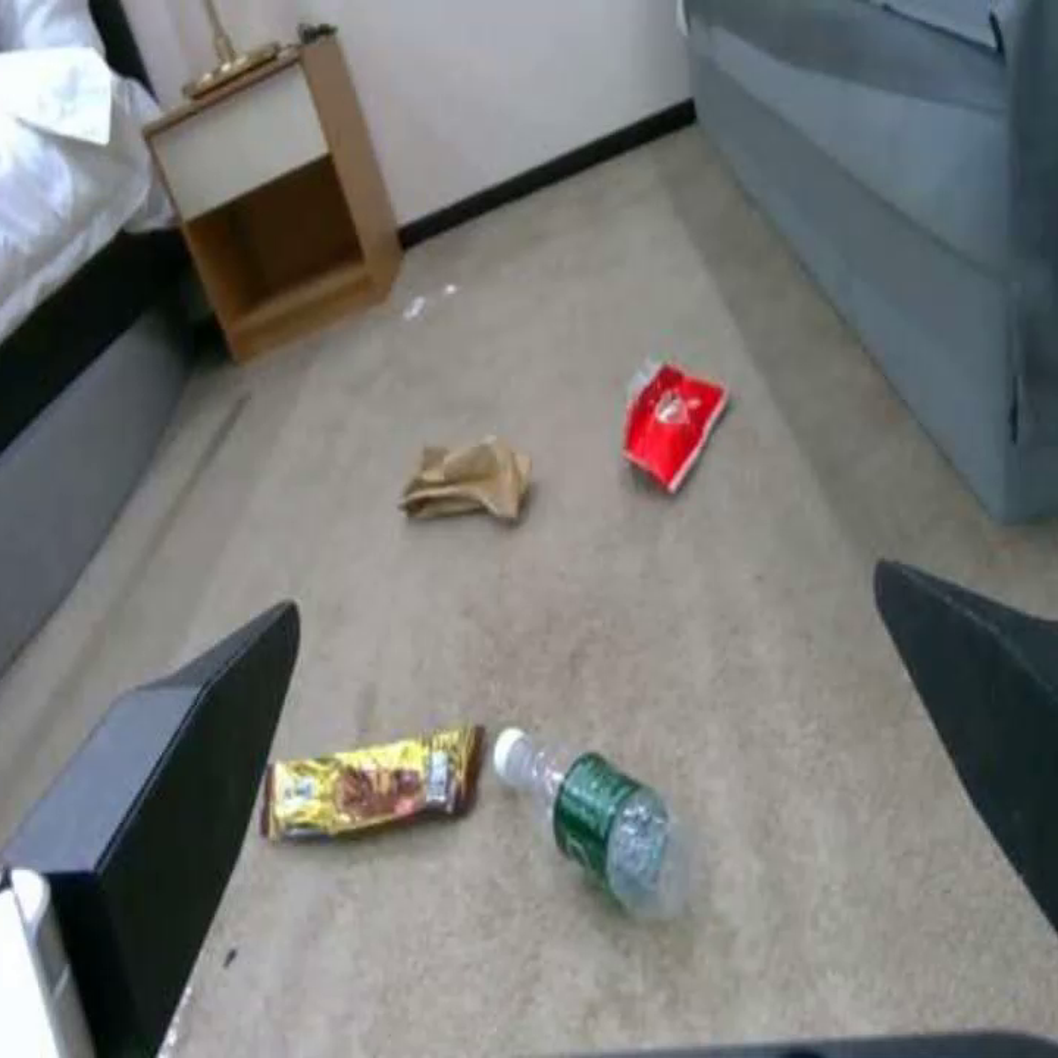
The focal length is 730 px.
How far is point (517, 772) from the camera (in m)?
0.570
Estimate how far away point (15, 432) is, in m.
1.185
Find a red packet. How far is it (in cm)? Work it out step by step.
Pixel: (670, 426)
Edges: (628, 403), (704, 445)
Apparent span = √((704 - 628)² + (445 - 403)²) = 87 px
True span ≈ 9.5 cm
Distance from the camera = focal length · true span / apparent span = 730 · 9.5 / 87 = 79.7 cm
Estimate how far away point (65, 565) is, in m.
1.204
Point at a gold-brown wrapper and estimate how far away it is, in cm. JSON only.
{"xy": [375, 785], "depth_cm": 63.3}
